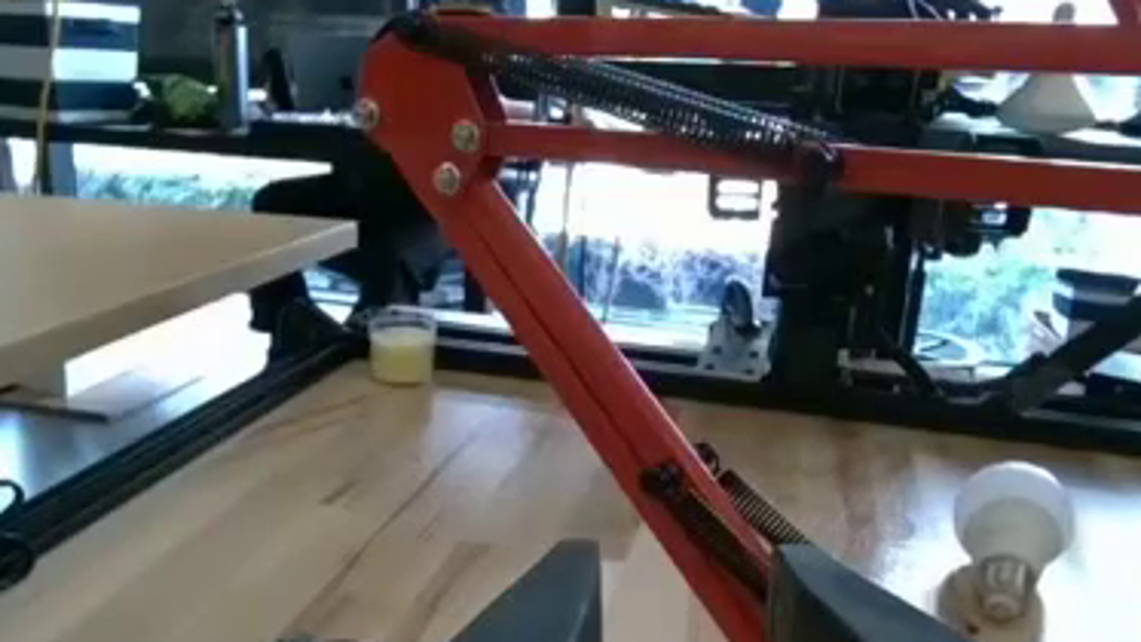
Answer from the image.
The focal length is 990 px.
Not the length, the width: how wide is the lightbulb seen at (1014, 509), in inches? About 2.0 in
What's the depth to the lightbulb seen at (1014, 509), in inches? About 18.9 in
